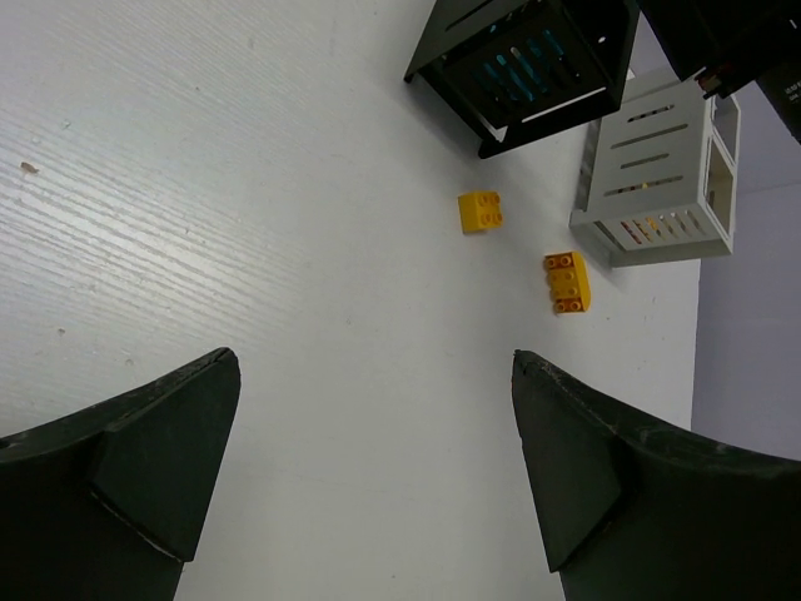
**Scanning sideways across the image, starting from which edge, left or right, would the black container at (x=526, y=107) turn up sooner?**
right

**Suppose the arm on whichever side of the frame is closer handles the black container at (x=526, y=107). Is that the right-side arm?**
yes

